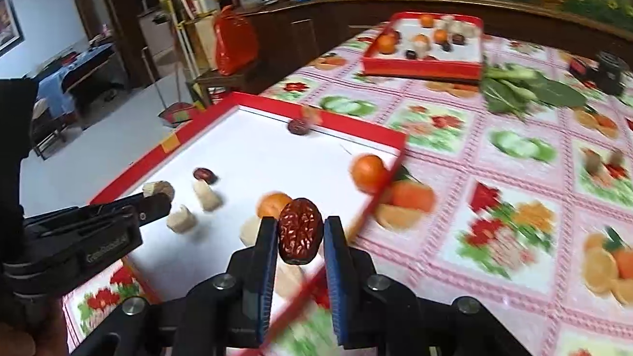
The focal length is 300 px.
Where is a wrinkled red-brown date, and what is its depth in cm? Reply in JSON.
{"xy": [300, 220], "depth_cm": 11.6}
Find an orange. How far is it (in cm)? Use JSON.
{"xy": [367, 169], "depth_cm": 25.5}
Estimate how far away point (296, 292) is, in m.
0.18
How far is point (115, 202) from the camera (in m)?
0.18
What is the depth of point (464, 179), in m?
0.26
